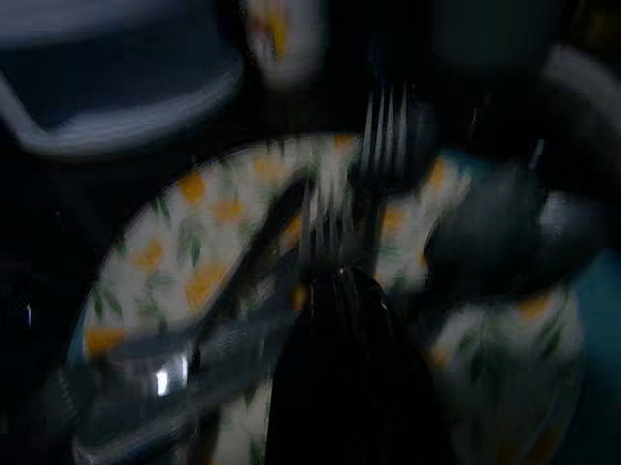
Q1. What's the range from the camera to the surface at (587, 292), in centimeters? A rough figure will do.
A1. 15 cm

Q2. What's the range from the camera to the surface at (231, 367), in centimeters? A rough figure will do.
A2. 14 cm

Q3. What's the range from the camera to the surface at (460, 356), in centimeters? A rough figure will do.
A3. 14 cm

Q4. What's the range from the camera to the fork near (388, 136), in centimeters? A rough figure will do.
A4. 20 cm

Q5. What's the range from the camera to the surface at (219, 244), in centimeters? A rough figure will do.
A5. 20 cm

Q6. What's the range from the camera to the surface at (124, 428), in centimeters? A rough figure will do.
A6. 12 cm

